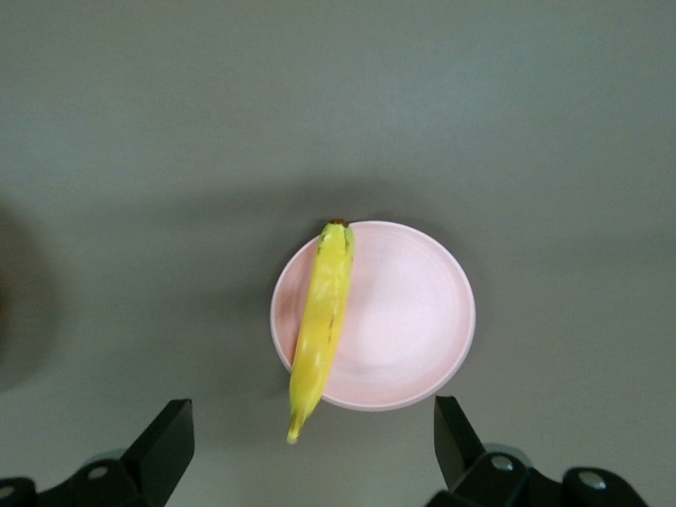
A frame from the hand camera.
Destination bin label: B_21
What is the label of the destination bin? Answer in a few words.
B_21
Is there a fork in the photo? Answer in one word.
No
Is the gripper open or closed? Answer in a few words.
It is open
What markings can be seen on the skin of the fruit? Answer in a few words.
Small dark brown marks
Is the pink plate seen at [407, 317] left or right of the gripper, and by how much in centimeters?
8.1cm right
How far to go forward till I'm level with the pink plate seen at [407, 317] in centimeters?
24.8cm
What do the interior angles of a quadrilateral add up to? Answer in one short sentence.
They add up to 360 degrees.
